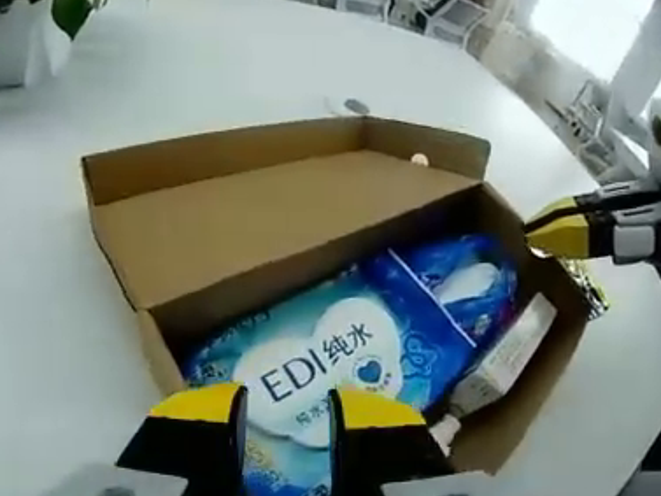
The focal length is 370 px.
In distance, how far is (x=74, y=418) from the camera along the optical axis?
167mm

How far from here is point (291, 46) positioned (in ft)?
1.956

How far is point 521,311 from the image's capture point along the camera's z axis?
0.269 metres

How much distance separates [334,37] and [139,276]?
28.31 inches

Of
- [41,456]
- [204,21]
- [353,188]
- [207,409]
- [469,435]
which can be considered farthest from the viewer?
[204,21]

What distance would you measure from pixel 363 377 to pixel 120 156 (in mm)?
230

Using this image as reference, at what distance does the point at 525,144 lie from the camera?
26.92 inches

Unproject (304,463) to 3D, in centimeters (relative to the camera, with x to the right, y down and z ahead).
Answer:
(-1.1, 11.8, 17.7)

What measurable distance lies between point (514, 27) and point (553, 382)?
437.5cm

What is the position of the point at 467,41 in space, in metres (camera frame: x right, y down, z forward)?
(1.265, -1.776, 2.735)

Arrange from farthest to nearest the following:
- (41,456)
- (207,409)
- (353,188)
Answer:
1. (353,188)
2. (41,456)
3. (207,409)

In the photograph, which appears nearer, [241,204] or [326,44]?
[241,204]

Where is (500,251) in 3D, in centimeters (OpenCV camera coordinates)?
(15.3, 0.6, 30.8)

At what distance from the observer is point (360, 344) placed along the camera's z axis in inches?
8.74

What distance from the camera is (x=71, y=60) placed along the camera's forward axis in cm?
37.8

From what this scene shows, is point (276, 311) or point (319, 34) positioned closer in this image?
point (276, 311)

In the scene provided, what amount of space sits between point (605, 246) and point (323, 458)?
0.737 ft

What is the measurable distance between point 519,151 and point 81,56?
78.0 cm

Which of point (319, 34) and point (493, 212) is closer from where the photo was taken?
point (493, 212)

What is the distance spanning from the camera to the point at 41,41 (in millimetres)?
288

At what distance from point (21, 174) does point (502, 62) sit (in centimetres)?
434.4

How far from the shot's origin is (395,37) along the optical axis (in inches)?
34.42

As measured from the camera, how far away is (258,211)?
241 millimetres
